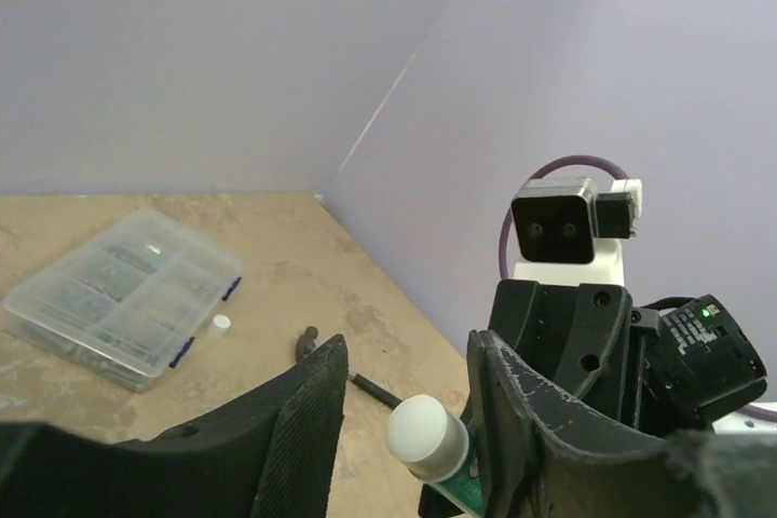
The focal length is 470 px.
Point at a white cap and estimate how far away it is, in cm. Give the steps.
Location: (427, 434)
Endpoints: (395, 410), (459, 468)
Apparent span = √((459 - 395)² + (468 - 410)²) = 86 px
Physical span ≈ 2.3 cm
Depth = focal length × physical span / apparent span = 470 × 2.3 / 86 = 12.6 cm
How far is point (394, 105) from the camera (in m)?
0.876
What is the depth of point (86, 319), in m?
0.405
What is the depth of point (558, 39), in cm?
72.5
